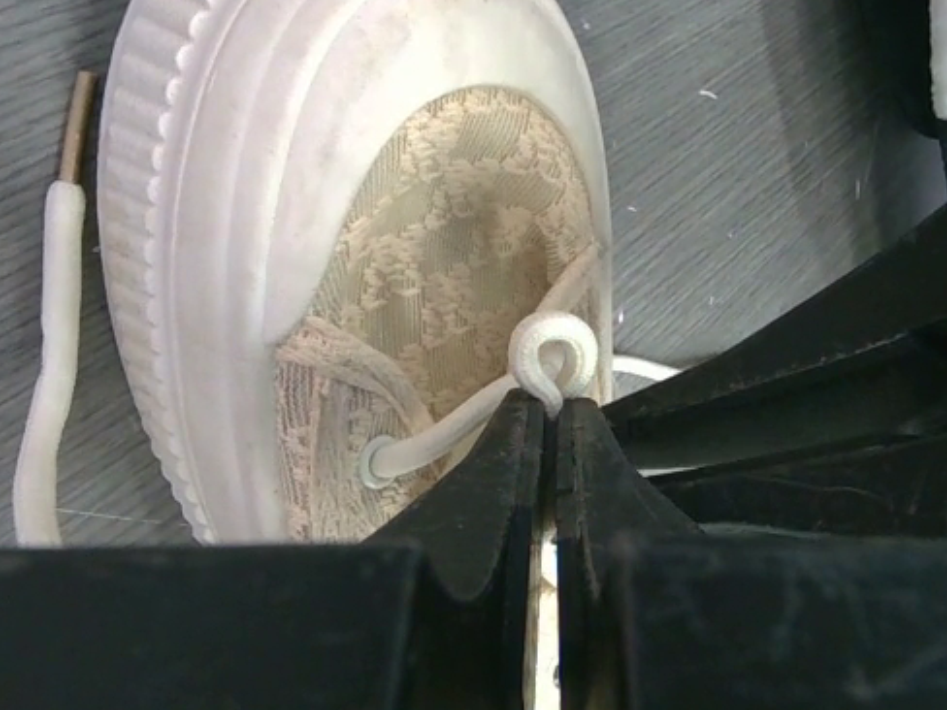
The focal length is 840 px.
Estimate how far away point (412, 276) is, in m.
0.154
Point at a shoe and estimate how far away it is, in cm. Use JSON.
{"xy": [356, 204], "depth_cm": 12.3}
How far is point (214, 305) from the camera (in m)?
0.122
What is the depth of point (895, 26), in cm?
30.8
